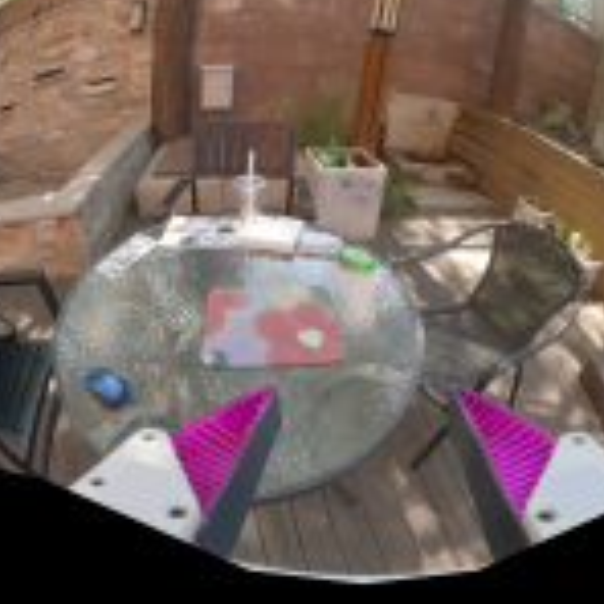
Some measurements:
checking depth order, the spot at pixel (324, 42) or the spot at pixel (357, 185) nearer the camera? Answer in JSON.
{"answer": "spot at pixel (357, 185)"}
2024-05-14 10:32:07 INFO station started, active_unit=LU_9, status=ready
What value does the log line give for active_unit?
LU_9
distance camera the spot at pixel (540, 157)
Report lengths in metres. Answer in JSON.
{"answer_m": 2.31}
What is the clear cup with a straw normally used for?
It is used for holding a drink that someone sips through the straw.
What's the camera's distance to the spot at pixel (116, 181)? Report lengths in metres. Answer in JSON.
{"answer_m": 2.21}
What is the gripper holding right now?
Nothing, it is empty
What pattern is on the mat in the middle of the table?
Large flowers
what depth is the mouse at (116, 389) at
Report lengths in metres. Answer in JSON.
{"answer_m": 0.51}
